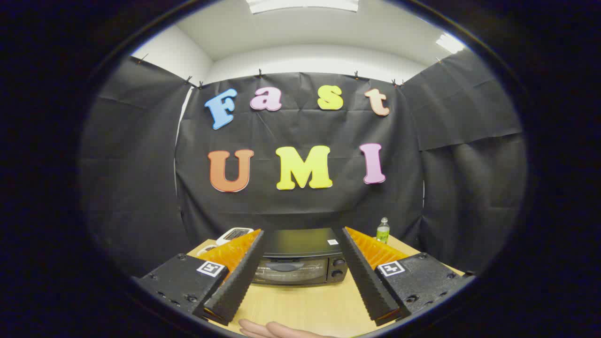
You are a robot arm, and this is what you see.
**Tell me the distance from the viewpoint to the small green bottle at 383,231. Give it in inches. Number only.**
23.7

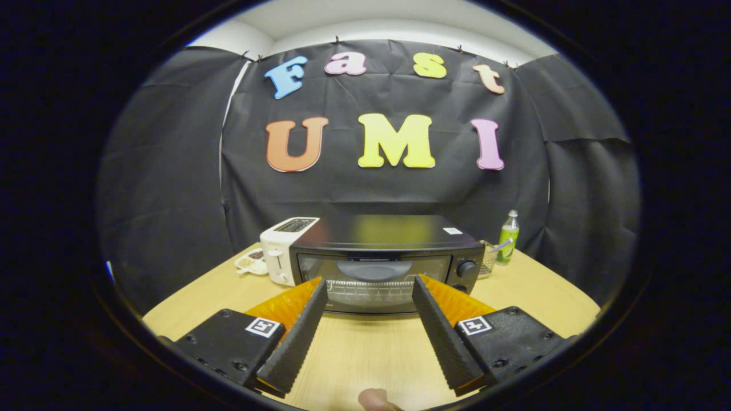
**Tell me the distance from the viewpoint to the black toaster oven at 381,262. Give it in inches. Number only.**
10.4

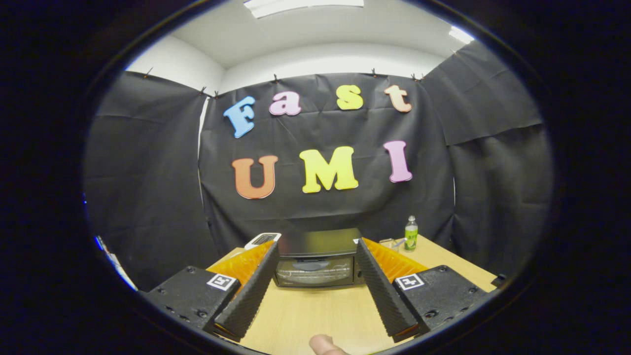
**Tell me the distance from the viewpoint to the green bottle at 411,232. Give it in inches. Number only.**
24.4

